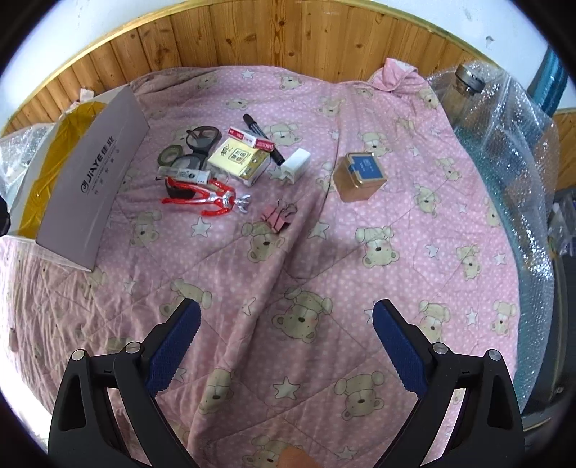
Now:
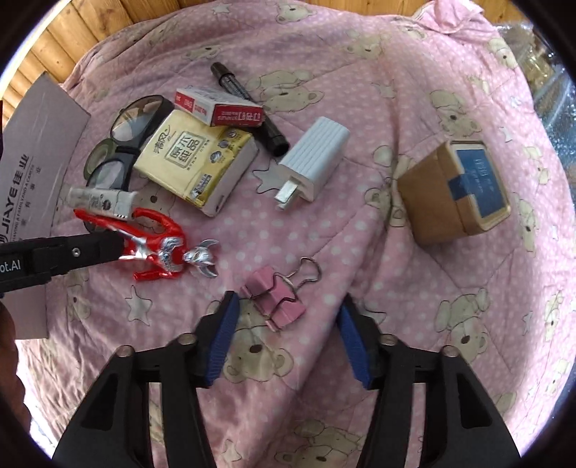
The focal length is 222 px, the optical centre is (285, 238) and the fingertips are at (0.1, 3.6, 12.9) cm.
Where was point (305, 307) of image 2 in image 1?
[290, 222]
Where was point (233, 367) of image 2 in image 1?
[254, 252]
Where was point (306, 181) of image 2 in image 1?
[291, 173]
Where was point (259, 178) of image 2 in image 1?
[270, 173]
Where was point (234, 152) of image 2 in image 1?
[262, 160]
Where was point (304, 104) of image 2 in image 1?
[292, 142]
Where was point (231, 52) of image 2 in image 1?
[254, 108]
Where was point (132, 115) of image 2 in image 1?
[196, 134]
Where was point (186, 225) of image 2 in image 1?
[236, 188]
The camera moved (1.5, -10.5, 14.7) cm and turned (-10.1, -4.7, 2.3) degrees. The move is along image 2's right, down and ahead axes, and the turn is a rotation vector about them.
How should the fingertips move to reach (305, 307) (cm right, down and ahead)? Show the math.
In image 1: (290, 222)
Lens distortion: small
Corrected for the turn = (290, 222) rotated by (10.1, 4.7, -2.3) degrees = (307, 181)
Parallax in y = 181 - 307 = -126 px
Pixels from centre = 181 - 238 = -57 px
Depth = (focal length × move down - pixels from centre × move ahead) / parallax = (222 × (-10.5) - (-57) × 14.7) / (-126) = (-2331 - (-837.9)) / (-126) = -1493.1 / (-126) = 11.8 cm
Right of the camera = (x - centre x) × depth / focal length = (305 - 285) × 11.8 / 222 = 1.1 cm
Down from the camera = (y - centre y) × depth / focal length = (307 - 238) × 11.8 / 222 = 3.7 cm
From the fingertips = (right, down, depth) - fingertips = (1.1, 3.7, 11.8) - (0.1, 3.6, 12.9) = (1.0, 0.1, -1.1) cm
Is that point where the fingertips would close? yes
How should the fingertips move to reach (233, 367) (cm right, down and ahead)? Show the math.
In image 1: (254, 252)
Lens distortion: too large to triangulate
Depth by eye ≈ 11.4 cm
Right of the camera ≈ -3.1 cm
Down from the camera ≈ 7.7 cm
From the fingertips = (right, down, depth) - fingertips = (-3.1, 7.7, 11.4) - (0.1, 3.6, 12.9) = (-3.2, 4.1, -1.5) cm
Is that point where the fingertips would close? no
